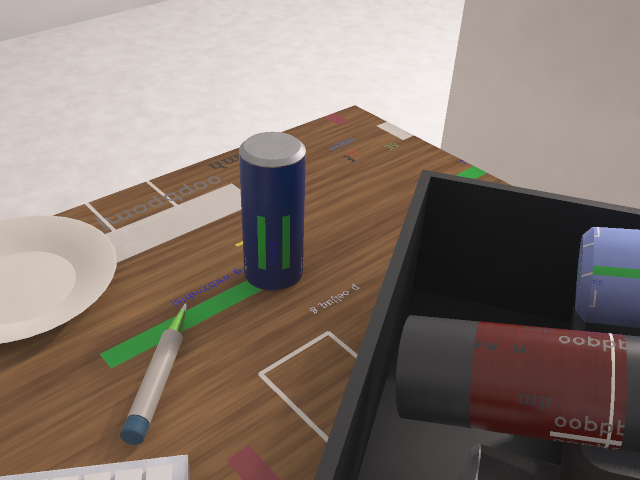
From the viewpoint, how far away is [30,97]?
2.264 m

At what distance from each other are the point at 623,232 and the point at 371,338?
18.2 cm

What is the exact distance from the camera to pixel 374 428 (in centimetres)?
46.4

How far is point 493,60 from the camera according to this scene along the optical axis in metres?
0.958

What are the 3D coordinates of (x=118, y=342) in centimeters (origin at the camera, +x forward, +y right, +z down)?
(52.5, -16.1, 8.2)

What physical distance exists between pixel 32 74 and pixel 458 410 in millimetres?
2458

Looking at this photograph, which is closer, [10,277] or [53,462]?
[53,462]

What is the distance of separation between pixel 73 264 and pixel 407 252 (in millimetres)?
318

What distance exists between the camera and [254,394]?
0.488m

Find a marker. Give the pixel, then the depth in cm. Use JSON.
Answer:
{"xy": [153, 382], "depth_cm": 47.3}

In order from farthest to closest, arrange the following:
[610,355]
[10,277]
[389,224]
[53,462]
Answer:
[389,224], [10,277], [53,462], [610,355]

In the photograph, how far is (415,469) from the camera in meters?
0.439

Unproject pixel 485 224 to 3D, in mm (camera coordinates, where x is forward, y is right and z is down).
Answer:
(526, 133, -12)

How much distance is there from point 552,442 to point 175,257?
0.358m

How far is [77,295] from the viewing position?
21.78 inches

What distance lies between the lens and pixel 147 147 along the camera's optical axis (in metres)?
2.017

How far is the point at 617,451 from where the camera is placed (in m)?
0.388

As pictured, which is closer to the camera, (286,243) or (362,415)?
(362,415)
